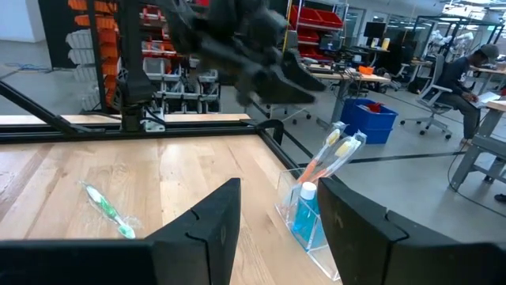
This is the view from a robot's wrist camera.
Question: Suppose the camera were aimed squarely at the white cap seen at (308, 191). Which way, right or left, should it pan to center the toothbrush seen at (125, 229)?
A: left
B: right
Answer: A: left

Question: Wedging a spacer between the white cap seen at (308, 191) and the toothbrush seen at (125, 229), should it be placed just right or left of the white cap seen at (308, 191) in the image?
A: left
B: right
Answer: A: left

